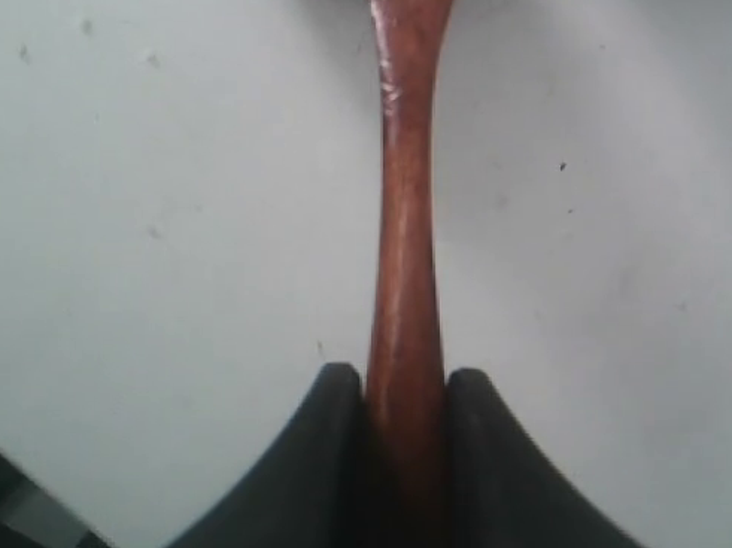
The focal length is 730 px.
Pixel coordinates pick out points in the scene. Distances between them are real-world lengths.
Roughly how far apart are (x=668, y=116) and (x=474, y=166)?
3.09 inches

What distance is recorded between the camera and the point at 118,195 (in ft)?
0.791

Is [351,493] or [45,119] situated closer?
[351,493]

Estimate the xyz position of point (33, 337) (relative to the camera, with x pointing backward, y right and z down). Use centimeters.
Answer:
(-24.0, -10.5, 2.0)

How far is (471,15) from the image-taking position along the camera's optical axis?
0.256m

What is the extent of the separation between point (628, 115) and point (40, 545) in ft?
0.823

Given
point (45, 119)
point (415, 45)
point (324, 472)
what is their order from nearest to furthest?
point (324, 472), point (415, 45), point (45, 119)

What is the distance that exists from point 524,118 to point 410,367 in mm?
182

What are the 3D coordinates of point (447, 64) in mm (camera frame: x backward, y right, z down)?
(-256, 29, -74)

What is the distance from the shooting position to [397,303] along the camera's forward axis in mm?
105

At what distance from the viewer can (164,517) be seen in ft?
0.825

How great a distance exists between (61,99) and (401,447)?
18.5cm

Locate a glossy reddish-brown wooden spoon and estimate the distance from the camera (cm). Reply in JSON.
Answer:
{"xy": [404, 233], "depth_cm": 10.8}

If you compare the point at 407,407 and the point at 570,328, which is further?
the point at 570,328

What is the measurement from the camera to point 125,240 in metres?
0.242

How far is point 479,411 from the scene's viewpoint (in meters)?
0.101

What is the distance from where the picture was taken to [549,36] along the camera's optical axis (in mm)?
262

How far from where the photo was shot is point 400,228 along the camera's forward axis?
108 millimetres
